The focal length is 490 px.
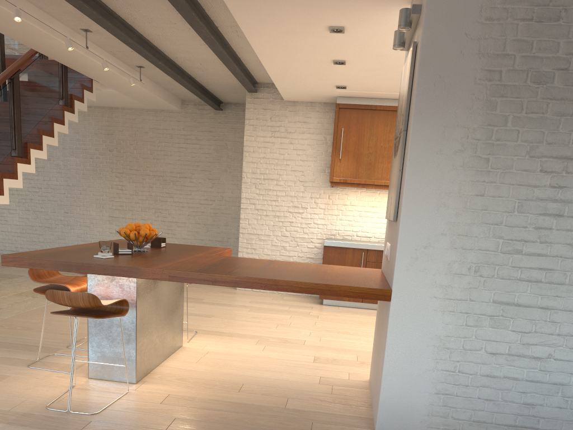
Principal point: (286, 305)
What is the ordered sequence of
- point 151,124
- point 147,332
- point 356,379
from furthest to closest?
point 151,124, point 356,379, point 147,332

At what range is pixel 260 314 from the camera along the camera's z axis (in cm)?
606

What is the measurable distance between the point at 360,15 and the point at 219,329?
10.4 ft

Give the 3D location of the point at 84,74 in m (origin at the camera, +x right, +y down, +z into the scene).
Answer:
(-2.69, -3.08, 6.48)

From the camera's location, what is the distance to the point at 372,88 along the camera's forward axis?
5.94m

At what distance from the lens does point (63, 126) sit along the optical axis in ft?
21.4

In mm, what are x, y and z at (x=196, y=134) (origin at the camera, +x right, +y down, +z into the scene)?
(-1625, -3088, 8769)

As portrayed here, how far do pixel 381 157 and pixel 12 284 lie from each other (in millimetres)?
5407

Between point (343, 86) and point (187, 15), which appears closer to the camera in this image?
point (187, 15)

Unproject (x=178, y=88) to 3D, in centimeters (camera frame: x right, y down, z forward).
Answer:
(-171, -345, 774)

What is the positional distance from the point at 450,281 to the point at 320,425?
1202 millimetres

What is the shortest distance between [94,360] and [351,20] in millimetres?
3272

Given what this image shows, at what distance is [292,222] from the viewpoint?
7.32 metres

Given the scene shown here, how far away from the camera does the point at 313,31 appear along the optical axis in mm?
4127

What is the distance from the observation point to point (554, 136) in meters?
2.61

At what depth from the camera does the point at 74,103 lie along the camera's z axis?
6721 mm

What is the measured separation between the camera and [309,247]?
7353 millimetres

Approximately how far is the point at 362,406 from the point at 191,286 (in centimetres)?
472

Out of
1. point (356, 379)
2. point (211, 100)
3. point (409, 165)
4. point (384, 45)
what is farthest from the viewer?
point (211, 100)

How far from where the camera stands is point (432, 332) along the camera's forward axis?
2.90 metres

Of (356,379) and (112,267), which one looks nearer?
(112,267)

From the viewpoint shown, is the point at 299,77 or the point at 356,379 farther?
the point at 299,77

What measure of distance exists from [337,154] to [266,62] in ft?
5.89
